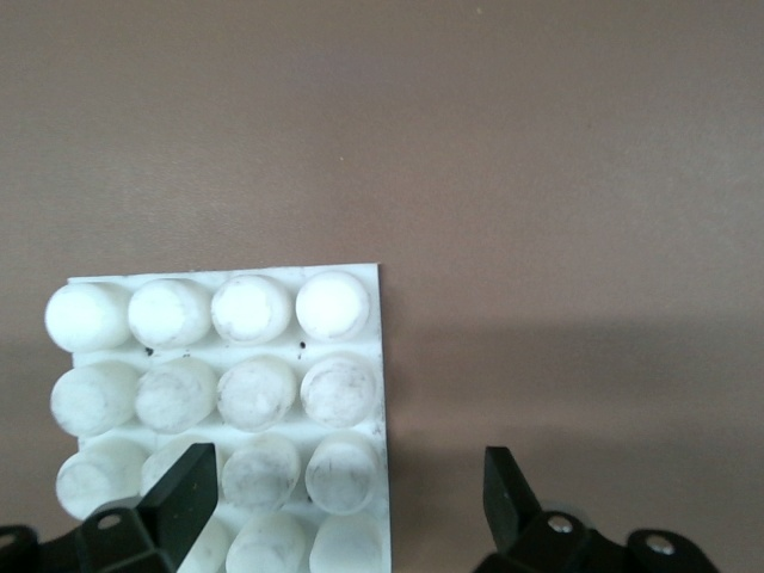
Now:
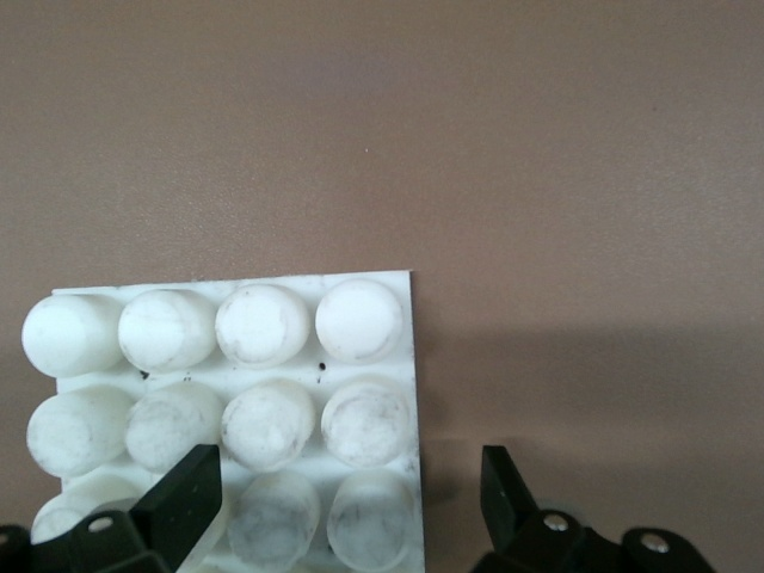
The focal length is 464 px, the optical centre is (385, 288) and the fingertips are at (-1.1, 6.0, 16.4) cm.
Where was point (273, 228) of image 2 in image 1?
[261, 226]
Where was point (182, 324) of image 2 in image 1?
[182, 308]
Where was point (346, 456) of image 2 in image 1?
[321, 418]
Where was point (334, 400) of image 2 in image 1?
[311, 372]
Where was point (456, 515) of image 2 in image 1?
[418, 471]
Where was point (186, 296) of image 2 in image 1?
[186, 284]
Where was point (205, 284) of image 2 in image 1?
[202, 274]
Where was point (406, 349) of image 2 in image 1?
[373, 330]
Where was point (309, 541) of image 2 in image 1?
[291, 489]
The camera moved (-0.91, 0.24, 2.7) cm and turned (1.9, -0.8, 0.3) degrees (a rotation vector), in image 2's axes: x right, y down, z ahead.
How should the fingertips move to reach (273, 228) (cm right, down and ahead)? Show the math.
Match in image 1: (261, 226)
Lens distortion: small
Without the rotation = (261, 226) rotated by (-1.9, 0.8, -0.3) degrees = (268, 242)
Shift in y = 242 - 228 = 14 px
Pixels from centre = 242 - 288 = -46 px
Depth = (focal length * move down - pixels from centre * move ahead) / shift = (464 * 0.24 - (-46) * 2.7) / 14 = (111.36 - (-124.2)) / 14 = 235.56 / 14 = 16.8 cm
Right of the camera = (x - centre x) * depth / focal length = (273 - 385) * 16.8 / 464 = -4.1 cm
Down from the camera = (y - centre y) * depth / focal length = (228 - 288) * 16.8 / 464 = -2.2 cm
From the fingertips = (right, down, depth) - fingertips = (-4.1, -2.2, 16.8) - (-1.1, 6.0, 16.4) = (-3.0, -8.2, 0.4) cm
Would the fingertips close on that exact spot? no
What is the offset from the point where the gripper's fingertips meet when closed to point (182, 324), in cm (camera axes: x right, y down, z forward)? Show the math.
Match in image 1: (182, 308)
Lens distortion: small
Without the rotation = (182, 308) rotated by (-1.9, 0.8, -0.3) degrees = (189, 324)
Shift in x = 189 - 182 = 7 px, too small to triangulate
Depth by eye ≈ 14.6 cm
Right of the camera = (x - centre x) * depth / focal length = (182 - 385) * 14.6 / 464 = -6.4 cm
Down from the camera = (y - centre y) * depth / focal length = (324 - 288) * 14.6 / 464 = 1.1 cm
From the fingertips = (right, down, depth) - fingertips = (-6.4, 1.1, 14.6) - (-1.1, 6.0, 16.4) = (-5.3, -4.9, -1.8) cm
Would the fingertips close on that exact spot? no
